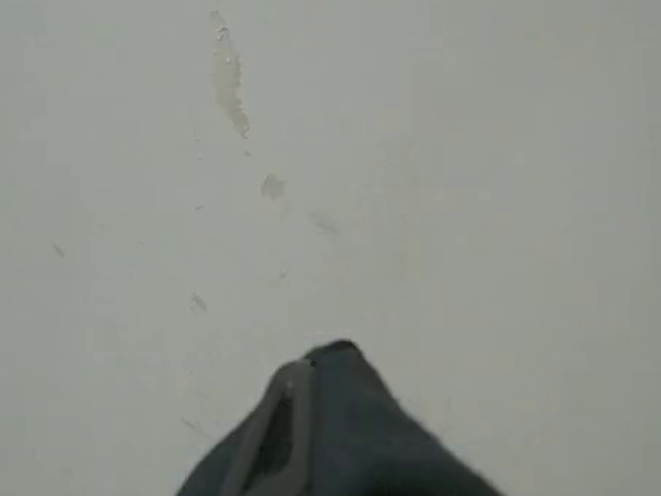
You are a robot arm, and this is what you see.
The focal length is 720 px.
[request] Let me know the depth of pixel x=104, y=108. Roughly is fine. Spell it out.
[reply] Fifty-four centimetres.
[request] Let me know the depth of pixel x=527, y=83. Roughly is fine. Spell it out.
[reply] Forty-five centimetres.
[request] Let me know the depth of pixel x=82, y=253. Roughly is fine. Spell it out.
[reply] Fifty-five centimetres.
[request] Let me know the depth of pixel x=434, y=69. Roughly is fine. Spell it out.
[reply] Forty-six centimetres.
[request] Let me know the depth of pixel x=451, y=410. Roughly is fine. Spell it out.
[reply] Forty-six centimetres.
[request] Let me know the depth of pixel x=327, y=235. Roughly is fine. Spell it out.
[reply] Forty-nine centimetres.
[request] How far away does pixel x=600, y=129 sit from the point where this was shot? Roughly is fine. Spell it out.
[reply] Forty-three centimetres.
